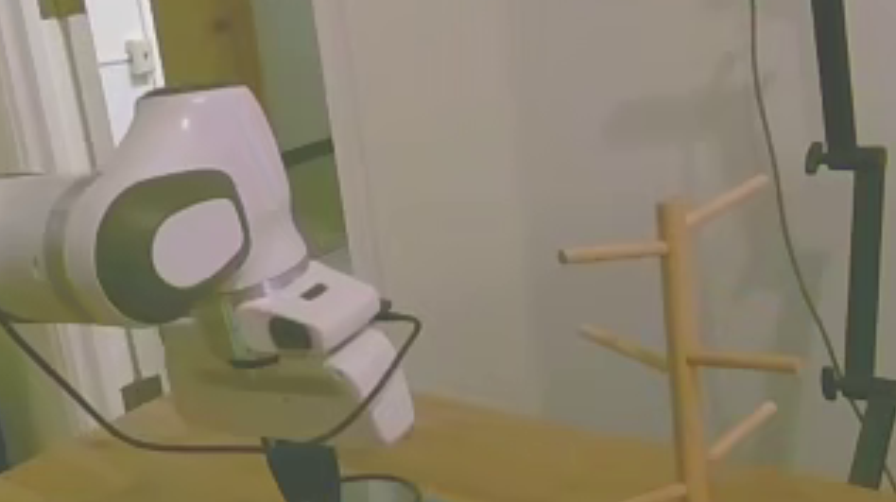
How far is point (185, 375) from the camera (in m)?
0.81
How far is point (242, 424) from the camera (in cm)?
79.8
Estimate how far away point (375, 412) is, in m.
0.71
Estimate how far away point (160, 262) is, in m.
0.63
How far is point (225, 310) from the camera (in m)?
0.72
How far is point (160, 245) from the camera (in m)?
0.63
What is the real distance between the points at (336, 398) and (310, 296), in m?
0.07
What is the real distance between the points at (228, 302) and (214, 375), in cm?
10.3
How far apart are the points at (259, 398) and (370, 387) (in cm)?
10.5
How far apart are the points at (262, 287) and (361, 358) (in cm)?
7.8
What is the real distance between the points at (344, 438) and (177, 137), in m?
0.23
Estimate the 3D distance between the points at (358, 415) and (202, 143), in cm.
20.1
